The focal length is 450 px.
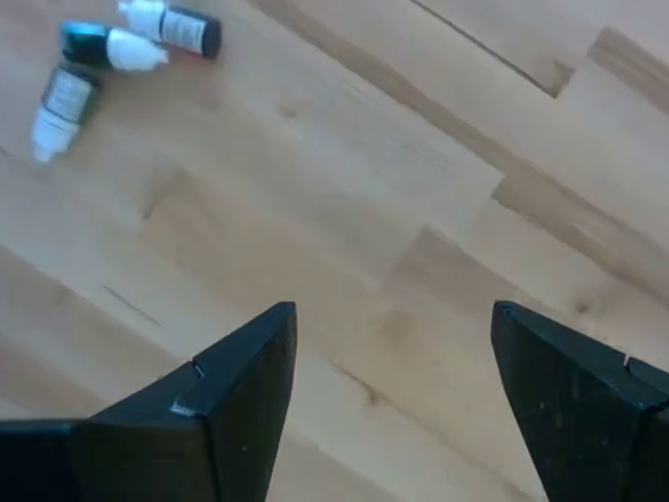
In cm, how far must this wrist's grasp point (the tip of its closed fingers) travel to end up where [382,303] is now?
13.2

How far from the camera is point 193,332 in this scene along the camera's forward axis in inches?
9.90

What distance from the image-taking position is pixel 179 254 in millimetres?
247

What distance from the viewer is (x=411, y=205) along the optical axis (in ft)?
0.760

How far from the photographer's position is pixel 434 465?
248 millimetres

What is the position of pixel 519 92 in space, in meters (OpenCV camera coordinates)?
(0.092, -0.079, 0.220)

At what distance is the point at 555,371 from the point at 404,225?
16.0 centimetres

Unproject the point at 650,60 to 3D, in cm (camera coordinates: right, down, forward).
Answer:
(15.6, -9.4, 21.2)

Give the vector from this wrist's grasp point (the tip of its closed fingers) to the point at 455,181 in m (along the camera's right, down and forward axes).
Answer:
(0.044, -0.054, 0.120)

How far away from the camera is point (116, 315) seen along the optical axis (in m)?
0.254

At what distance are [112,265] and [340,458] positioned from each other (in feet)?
0.537

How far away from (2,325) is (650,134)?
0.360 metres

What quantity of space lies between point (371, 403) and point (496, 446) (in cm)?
7.3

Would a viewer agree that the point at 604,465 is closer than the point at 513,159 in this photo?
Yes

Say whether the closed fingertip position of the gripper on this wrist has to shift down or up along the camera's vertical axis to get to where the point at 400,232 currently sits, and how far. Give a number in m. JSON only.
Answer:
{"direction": "up", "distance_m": 0.028}

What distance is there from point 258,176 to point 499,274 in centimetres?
13.5

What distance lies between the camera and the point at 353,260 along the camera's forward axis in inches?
9.38

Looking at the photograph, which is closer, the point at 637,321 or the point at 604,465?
the point at 604,465

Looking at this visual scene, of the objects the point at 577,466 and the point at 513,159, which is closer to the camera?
the point at 577,466

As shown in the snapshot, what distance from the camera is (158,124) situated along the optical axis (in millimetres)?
239

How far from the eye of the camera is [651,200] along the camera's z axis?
22.0 centimetres

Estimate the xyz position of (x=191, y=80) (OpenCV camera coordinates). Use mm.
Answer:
(-72, -87, 234)

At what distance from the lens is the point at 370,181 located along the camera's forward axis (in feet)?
0.763

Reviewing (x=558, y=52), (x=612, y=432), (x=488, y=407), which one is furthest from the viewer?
(x=488, y=407)

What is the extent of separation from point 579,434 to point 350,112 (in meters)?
0.190

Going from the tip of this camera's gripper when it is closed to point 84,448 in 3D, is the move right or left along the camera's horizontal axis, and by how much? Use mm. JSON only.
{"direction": "left", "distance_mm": 37}

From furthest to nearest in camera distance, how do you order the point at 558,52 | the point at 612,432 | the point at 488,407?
the point at 488,407
the point at 558,52
the point at 612,432
